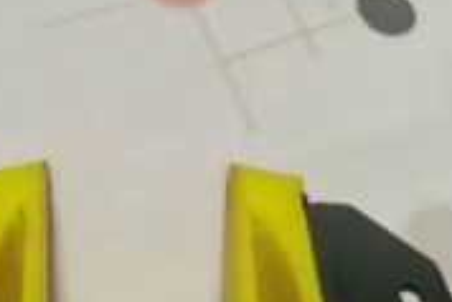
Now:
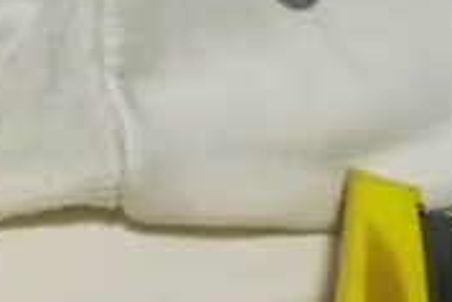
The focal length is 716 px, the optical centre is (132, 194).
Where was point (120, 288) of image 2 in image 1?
out of view
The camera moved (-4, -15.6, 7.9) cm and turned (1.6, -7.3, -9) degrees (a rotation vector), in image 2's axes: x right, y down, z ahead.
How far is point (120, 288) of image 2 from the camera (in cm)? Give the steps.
In image 1: out of view, so can't triangulate
Depth by eye: about 21.7 cm
